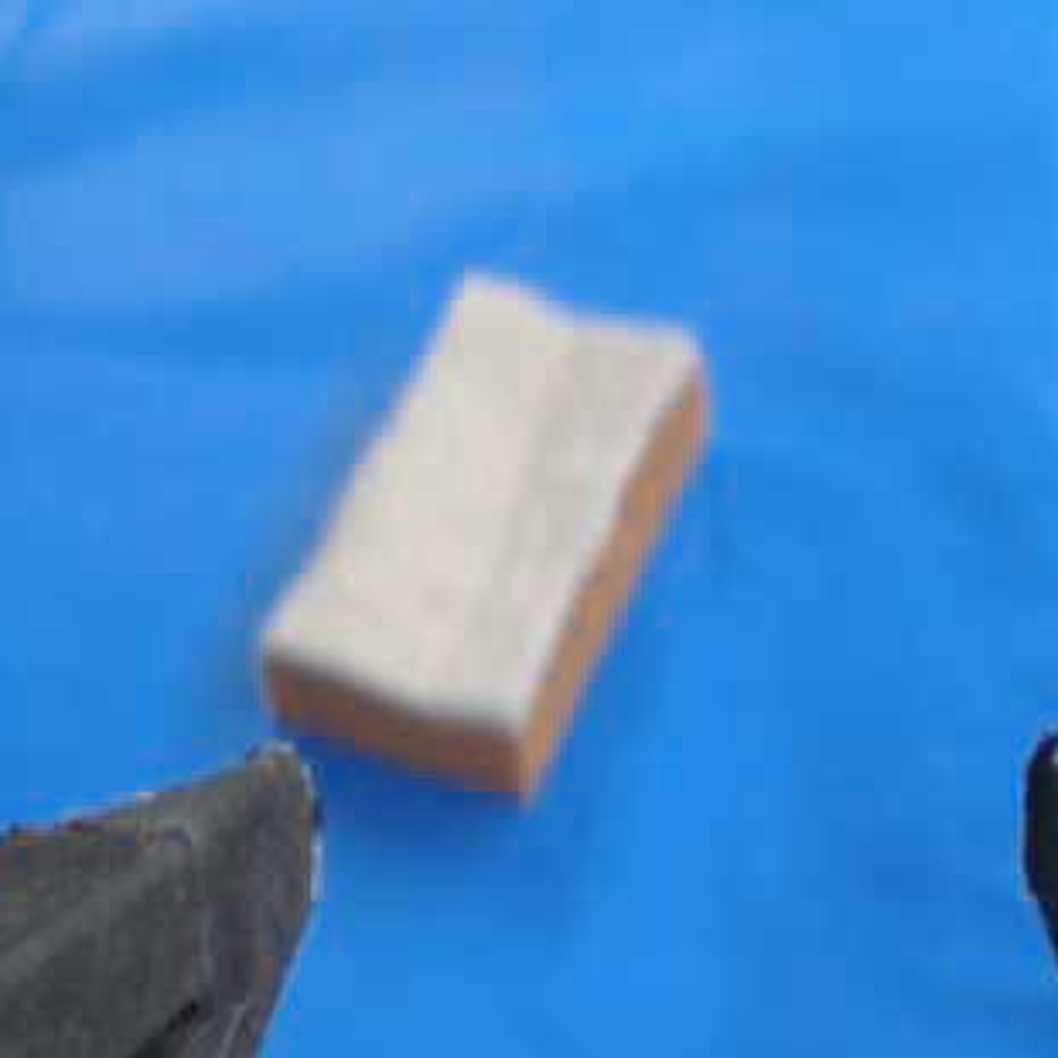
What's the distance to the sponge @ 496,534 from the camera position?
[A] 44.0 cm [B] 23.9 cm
A
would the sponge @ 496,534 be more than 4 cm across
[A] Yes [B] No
A
